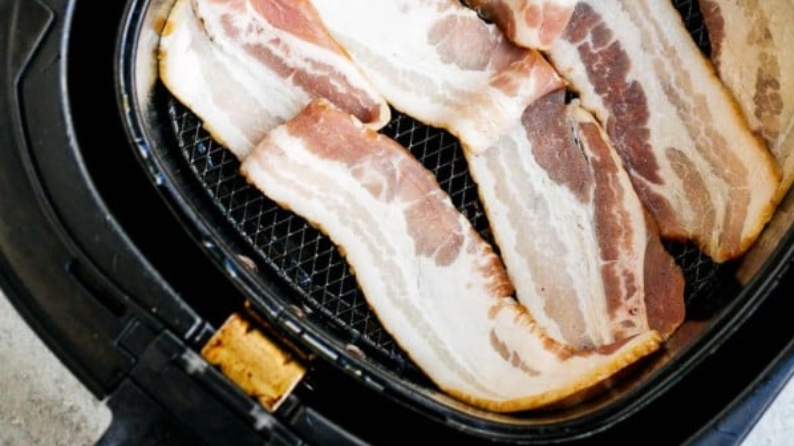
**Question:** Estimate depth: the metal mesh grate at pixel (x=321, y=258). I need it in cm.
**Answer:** The camera is 58.4 cm from the metal mesh grate at pixel (x=321, y=258).

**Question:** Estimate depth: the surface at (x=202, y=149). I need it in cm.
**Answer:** The camera is 57.7 cm from the surface at (x=202, y=149).

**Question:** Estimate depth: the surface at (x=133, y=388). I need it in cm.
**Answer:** The camera is 49.3 cm from the surface at (x=133, y=388).

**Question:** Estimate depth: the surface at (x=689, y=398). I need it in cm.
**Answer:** The camera is 52.4 cm from the surface at (x=689, y=398).

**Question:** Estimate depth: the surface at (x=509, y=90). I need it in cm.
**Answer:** The camera is 58.3 cm from the surface at (x=509, y=90).

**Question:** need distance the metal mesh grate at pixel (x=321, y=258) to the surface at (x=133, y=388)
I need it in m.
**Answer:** Best guess: 0.102 m.

